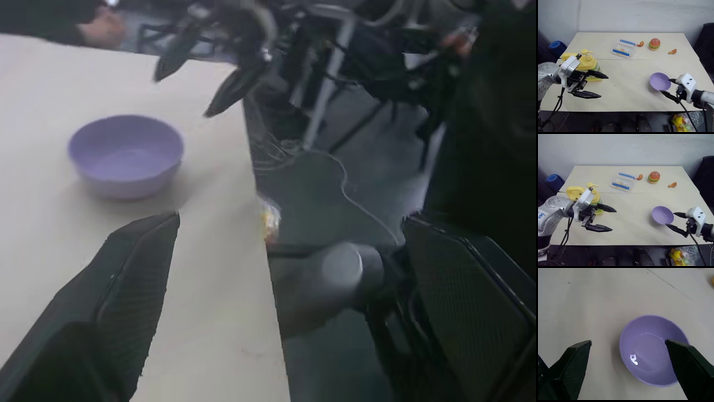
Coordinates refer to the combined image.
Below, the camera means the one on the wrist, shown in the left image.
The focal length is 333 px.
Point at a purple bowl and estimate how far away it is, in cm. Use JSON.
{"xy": [126, 155], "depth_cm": 42.7}
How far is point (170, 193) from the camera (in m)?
0.42
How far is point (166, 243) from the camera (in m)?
0.09
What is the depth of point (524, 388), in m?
0.06
